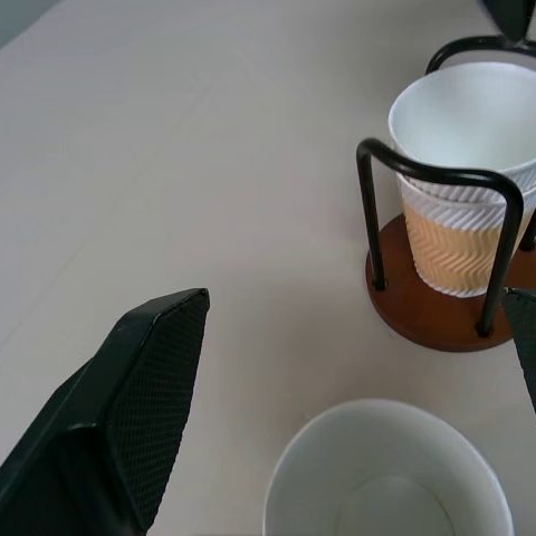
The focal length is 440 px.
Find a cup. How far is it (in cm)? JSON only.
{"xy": [376, 468], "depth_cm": 19.9}
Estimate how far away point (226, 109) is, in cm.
40.8
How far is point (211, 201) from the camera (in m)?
0.346
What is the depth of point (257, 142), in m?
0.374
